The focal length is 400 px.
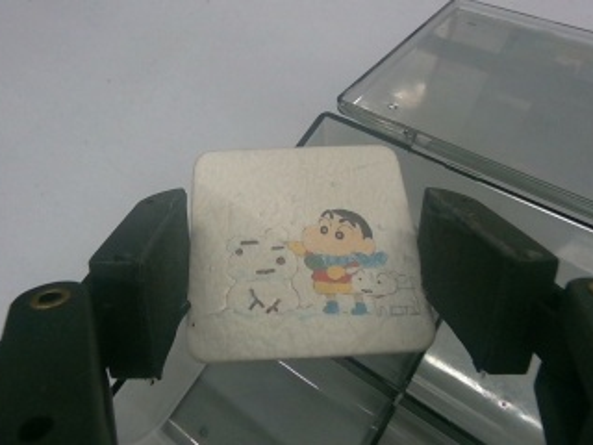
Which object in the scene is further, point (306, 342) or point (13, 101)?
point (13, 101)

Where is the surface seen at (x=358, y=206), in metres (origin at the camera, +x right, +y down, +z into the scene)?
(0.014, -0.004, 0.095)

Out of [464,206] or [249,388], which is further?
[249,388]

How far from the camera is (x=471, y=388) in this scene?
132 millimetres

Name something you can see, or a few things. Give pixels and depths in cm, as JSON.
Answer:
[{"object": "square cartoon-printed coaster", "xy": [304, 251], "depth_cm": 8.9}]

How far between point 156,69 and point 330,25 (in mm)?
98

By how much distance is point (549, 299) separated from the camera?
0.07 m

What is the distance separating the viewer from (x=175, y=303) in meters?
0.08

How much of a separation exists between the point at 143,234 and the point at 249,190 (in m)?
0.03

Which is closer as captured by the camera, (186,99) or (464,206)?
(464,206)

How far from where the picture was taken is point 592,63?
0.609ft

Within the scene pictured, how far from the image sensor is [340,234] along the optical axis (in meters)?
0.09

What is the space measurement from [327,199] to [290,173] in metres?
0.01

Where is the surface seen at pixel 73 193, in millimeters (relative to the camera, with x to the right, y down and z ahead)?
(-106, -14, 186)

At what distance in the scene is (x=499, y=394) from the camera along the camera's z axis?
0.13 meters

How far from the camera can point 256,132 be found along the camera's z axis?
19.0cm

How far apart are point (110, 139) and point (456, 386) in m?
0.19

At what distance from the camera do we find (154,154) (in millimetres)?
191
